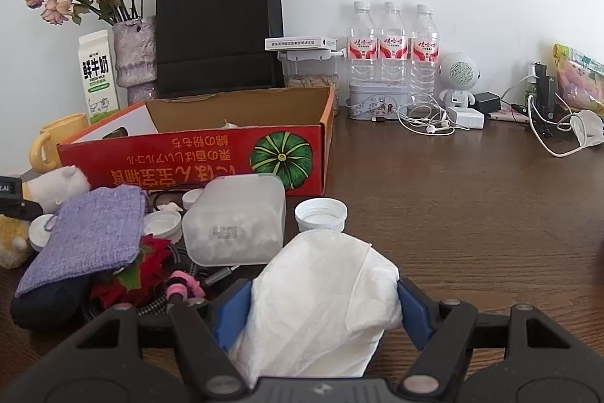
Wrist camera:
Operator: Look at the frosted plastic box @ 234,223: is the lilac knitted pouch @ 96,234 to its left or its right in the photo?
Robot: left
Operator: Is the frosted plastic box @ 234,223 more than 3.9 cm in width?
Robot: yes
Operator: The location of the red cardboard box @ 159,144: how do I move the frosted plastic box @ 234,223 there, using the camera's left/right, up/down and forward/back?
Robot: 10.8 cm to the left, then 7.1 cm up, then 10.1 cm forward
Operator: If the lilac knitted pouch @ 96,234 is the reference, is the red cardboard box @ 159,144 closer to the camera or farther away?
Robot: farther
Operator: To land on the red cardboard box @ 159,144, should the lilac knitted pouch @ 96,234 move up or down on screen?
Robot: up
